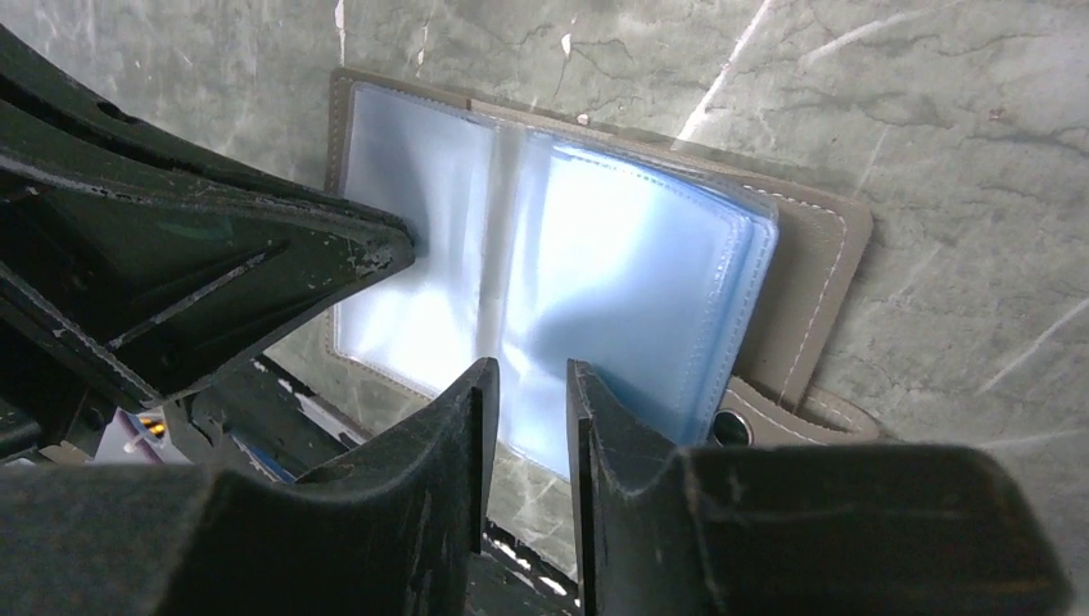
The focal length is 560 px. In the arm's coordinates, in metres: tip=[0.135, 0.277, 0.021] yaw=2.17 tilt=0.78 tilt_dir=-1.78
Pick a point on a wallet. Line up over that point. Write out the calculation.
Wallet: pixel (489, 141)
Where the gripper would land: (555, 361)
Error right in the picture ≈ -0.023 m
Error up in the picture ≈ 0.059 m
Picture right, in the arm's axes = (cos(yaw), sin(yaw)) = (cos(2.17), sin(2.17)) = (-0.564, 0.826)
Picture up, in the arm's axes = (-sin(yaw), cos(yaw)) = (-0.826, -0.564)
Move = error right × picture right + error up × picture up = -0.023 × (-0.564, 0.826) + 0.059 × (-0.826, -0.564) = (-0.036, -0.052) m
Target = tip + move = (0.135, 0.277) + (-0.036, -0.052) = (0.099, 0.225) m
Distance to move = √((-0.036)² + (-0.052)²) = 0.063 m
Lined up before moving (within 0.02 m)? 0.063 ≥ 0.02, so no
